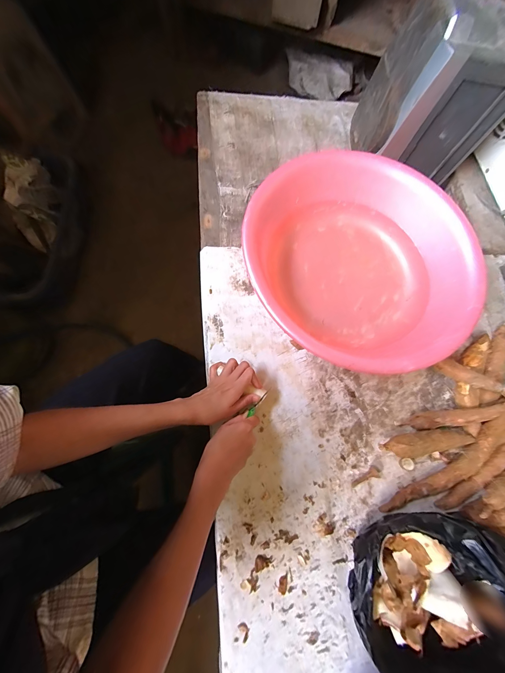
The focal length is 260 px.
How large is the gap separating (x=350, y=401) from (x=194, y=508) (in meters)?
0.318

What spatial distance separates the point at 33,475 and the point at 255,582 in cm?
35.4

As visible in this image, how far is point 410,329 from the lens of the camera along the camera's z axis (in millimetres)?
489

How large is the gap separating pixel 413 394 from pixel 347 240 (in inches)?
13.30

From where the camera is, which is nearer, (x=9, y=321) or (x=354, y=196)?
(x=354, y=196)

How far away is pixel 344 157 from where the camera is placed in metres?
0.500

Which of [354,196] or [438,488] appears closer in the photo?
[438,488]

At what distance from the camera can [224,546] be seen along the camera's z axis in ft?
1.324

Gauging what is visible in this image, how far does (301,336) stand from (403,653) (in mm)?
463

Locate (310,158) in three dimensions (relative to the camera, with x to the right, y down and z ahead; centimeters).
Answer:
(10.8, -33.2, 48.7)

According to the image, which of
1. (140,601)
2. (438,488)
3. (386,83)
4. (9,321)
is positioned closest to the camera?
(140,601)

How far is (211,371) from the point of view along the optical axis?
1.505ft

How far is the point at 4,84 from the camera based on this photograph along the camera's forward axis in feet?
3.259

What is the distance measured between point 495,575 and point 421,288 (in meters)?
0.458

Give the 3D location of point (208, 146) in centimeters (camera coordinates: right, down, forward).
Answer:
(-10.3, -44.4, 61.1)

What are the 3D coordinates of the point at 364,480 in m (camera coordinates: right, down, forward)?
(0.189, 0.244, 0.443)

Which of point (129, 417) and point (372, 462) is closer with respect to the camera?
point (129, 417)

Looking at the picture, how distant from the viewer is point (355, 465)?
17.88 inches

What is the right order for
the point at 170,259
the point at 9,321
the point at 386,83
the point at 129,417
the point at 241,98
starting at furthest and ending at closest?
the point at 170,259
the point at 9,321
the point at 241,98
the point at 386,83
the point at 129,417

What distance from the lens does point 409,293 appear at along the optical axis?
0.523 meters

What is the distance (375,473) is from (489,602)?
9.71 inches

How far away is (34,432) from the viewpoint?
11.07 inches

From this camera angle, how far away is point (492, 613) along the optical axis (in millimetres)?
396
